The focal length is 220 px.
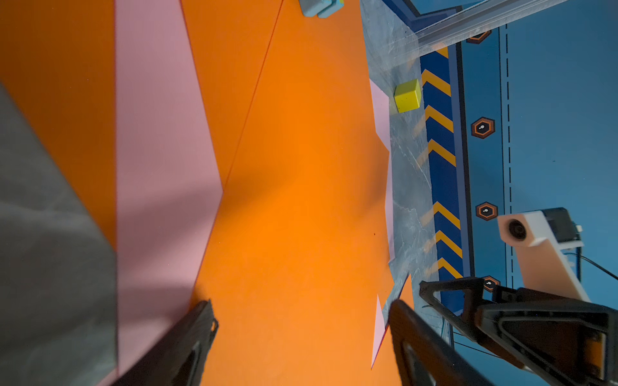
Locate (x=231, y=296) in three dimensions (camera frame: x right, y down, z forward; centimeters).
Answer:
(-3.5, 5.0, 10.7)

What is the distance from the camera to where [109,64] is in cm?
7.4

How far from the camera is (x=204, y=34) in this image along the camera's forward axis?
0.10 m

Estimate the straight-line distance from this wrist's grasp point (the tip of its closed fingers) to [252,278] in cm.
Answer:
3.5

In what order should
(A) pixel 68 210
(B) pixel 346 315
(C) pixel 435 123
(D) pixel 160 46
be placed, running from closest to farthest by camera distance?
(A) pixel 68 210 < (D) pixel 160 46 < (B) pixel 346 315 < (C) pixel 435 123

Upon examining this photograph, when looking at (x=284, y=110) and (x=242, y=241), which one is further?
(x=284, y=110)

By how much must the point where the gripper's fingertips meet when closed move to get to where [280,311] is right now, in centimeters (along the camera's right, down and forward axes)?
(-1.3, 1.9, 3.7)

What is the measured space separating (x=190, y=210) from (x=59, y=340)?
0.05m

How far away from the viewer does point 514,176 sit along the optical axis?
0.50 metres

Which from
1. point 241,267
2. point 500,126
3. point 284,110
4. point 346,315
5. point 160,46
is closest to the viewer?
point 160,46

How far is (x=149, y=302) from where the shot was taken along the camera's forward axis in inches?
3.21

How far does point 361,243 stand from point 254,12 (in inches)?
7.77

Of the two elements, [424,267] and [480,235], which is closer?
[424,267]

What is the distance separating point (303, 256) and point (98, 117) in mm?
123

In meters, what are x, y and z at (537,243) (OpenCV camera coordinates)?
(0.231, 0.049, 0.211)

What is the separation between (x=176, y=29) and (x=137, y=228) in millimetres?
78

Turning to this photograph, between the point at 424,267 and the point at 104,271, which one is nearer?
the point at 104,271

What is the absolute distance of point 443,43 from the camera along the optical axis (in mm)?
505

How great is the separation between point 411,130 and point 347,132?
10.34 inches

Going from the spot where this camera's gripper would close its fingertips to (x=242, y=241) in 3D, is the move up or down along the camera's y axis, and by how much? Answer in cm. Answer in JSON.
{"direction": "up", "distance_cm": 2.5}

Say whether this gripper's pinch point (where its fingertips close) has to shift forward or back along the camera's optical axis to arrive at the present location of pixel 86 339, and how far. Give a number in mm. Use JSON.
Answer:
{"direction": "back", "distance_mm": 27}

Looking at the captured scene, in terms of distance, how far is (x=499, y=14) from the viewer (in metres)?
0.44

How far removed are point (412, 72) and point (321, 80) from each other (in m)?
0.35

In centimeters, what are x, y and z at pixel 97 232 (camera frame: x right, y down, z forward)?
(-6.8, 1.3, 7.1)

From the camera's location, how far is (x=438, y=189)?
60.1 centimetres

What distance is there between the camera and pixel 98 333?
7.1 cm

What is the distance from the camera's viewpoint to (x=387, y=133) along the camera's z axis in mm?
295
